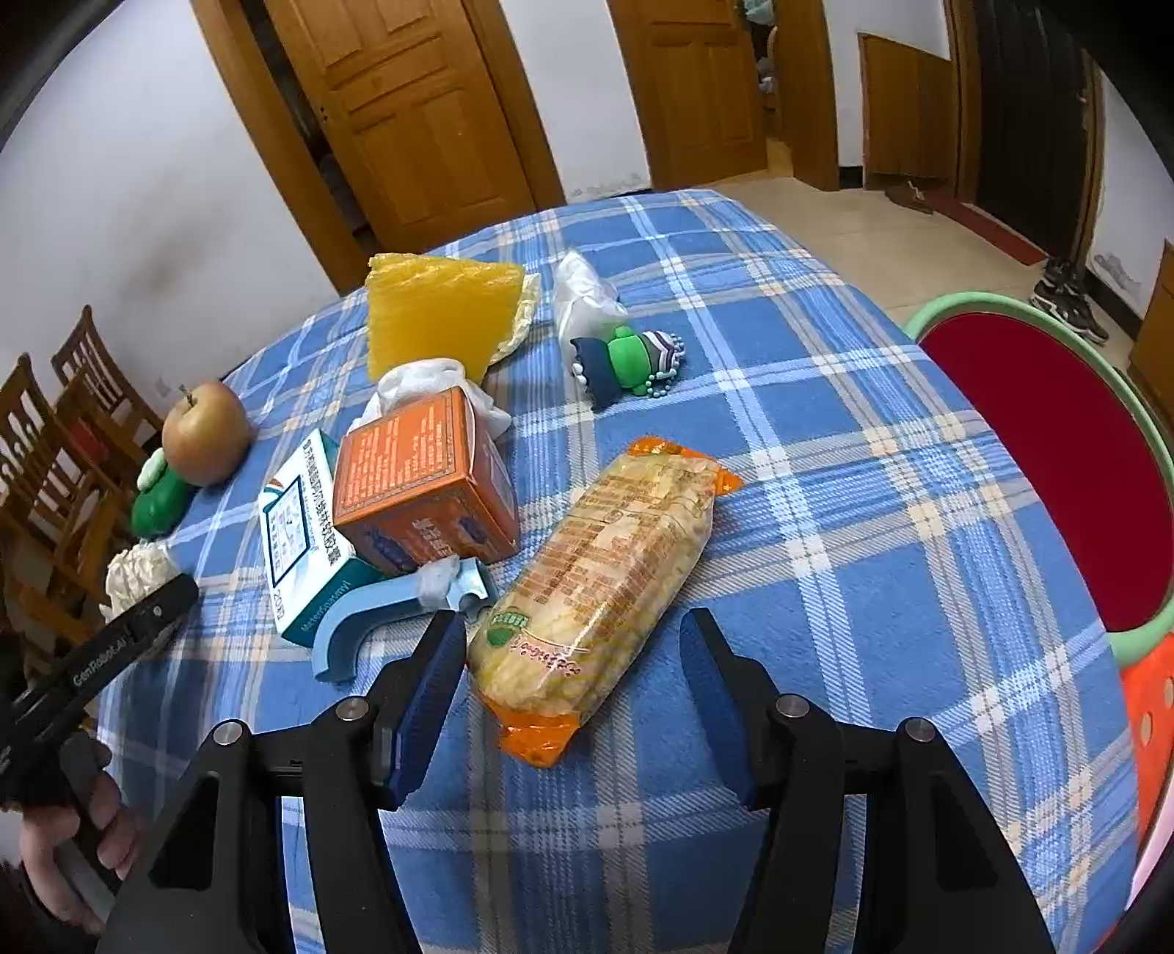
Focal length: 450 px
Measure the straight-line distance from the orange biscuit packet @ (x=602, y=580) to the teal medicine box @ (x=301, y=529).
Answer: 4.8 inches
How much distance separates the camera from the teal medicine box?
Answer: 6.1 inches
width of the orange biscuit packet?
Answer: 1.6 inches
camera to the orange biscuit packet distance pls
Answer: 4.6 inches
